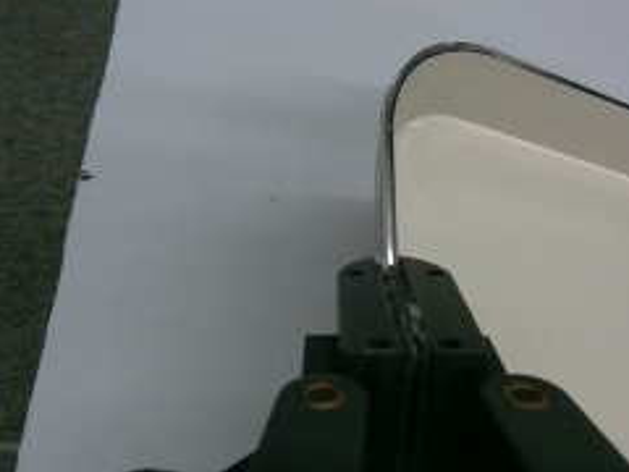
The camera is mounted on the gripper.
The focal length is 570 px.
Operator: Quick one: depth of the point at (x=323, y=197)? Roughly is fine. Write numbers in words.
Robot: Eighteen centimetres
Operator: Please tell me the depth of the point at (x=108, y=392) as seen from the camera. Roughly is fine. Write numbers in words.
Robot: Fourteen centimetres
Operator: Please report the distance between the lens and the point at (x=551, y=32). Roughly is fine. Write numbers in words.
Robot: Twenty-three centimetres
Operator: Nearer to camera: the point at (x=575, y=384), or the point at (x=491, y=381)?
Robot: The point at (x=491, y=381)
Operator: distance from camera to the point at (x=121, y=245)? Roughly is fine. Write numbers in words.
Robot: Sixteen centimetres
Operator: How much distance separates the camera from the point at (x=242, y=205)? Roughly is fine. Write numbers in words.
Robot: Seventeen centimetres
